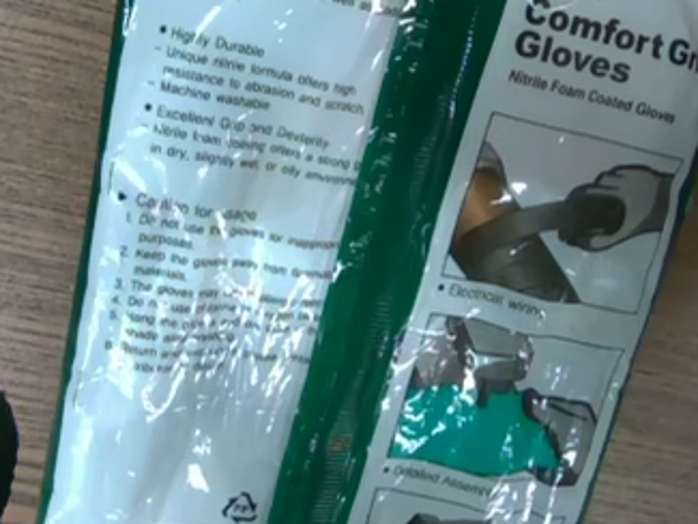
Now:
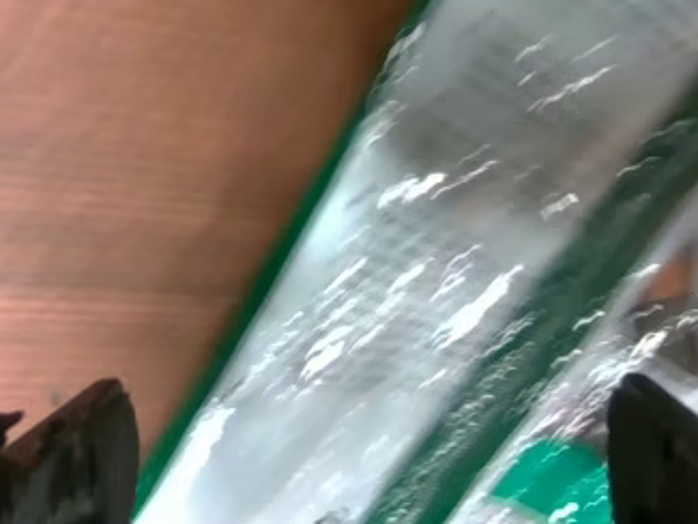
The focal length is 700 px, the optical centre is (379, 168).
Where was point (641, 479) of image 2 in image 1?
on the gripper
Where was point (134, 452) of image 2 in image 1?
on the gripper
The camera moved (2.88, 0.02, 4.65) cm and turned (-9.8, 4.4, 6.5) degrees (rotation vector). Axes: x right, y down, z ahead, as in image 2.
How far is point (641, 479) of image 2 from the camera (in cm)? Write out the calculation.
Same point in image 1: it moves with the camera, so can't triangulate
Depth by eye ≈ 7.6 cm
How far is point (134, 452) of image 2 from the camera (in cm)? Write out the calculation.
Same point in image 1: it moves with the camera, so can't triangulate
Depth by eye ≈ 8.6 cm
